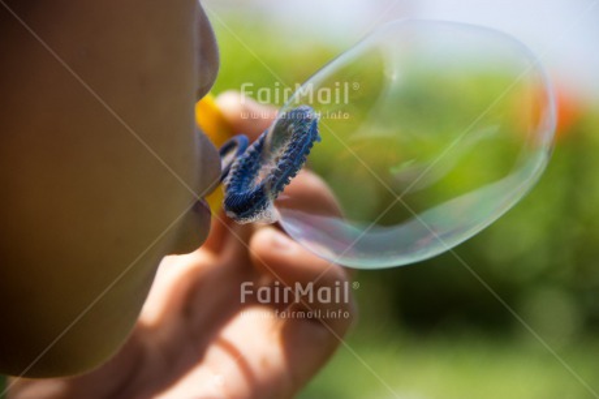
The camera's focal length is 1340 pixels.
Prompt: For my lab report, what is the width of the large transparent bubble @ (418, 142)? [mm] Answer in a sentence.
Response: The real width of the large transparent bubble @ (418, 142) is roughly 55 millimetres.

